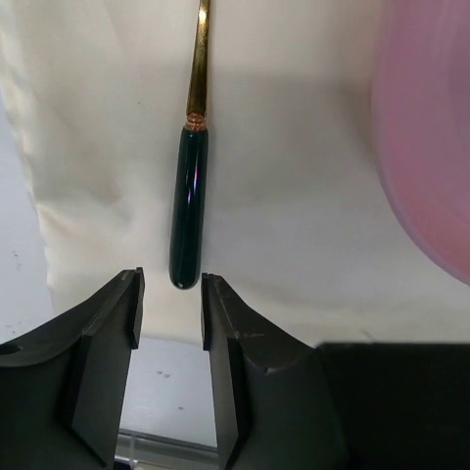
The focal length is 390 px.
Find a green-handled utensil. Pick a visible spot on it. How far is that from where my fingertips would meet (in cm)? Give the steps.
Where the fingertips would meet: at (169, 281), depth: about 14.9 cm
Green-handled utensil: at (187, 206), depth: about 16.7 cm
Forward = object depth - fingertip depth = 16.7 - 14.9 = 1.8 cm
Right of the fingertips: about 0.7 cm
Down from the fingertips: about -3.1 cm
Straight-line distance = sqrt(forward^2 + right^2 + down^2) = sqrt(1.8^2 + 0.7^2 + (-3.1)^2) = 3.7 cm
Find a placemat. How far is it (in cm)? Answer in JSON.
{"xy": [117, 128], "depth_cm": 15.5}
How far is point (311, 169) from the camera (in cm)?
15.3
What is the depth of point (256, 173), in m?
0.16
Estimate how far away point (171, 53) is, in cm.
13.5
